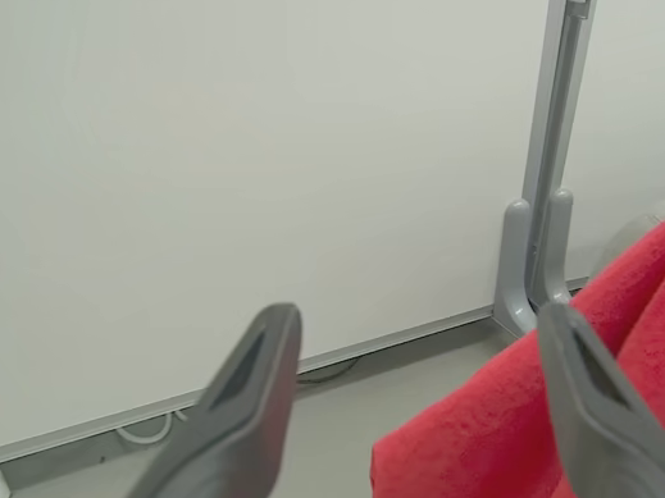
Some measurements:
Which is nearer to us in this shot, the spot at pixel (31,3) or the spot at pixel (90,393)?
spot at pixel (31,3)
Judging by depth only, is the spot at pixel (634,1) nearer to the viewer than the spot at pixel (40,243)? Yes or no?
No
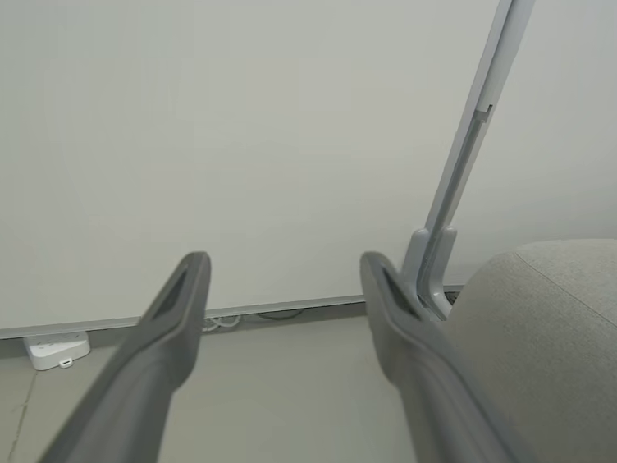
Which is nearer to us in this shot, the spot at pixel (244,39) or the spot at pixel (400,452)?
spot at pixel (244,39)
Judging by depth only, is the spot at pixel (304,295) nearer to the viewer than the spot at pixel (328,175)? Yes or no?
No
